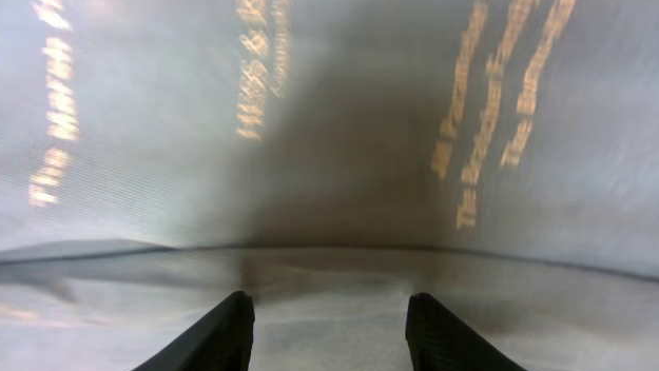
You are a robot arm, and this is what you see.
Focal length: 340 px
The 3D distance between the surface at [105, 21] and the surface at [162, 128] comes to 3.6 centimetres.
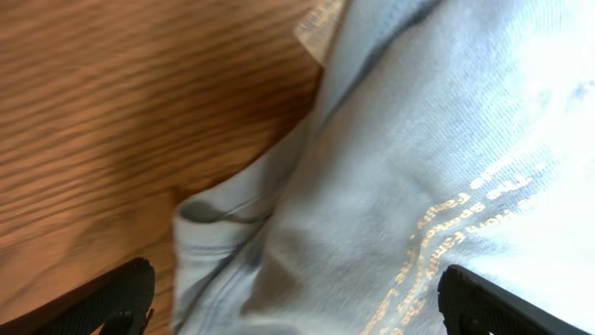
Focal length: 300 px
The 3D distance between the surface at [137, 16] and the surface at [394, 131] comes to 9.9 centimetres.
